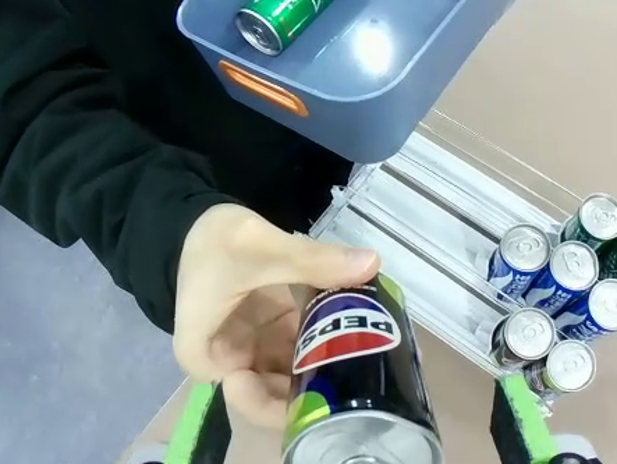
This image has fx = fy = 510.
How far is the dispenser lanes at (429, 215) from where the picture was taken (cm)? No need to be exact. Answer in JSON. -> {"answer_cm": 64}
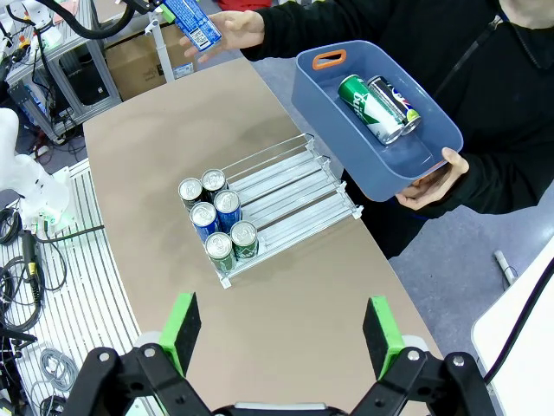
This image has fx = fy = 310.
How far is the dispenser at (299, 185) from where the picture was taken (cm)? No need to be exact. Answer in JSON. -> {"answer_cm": 79}
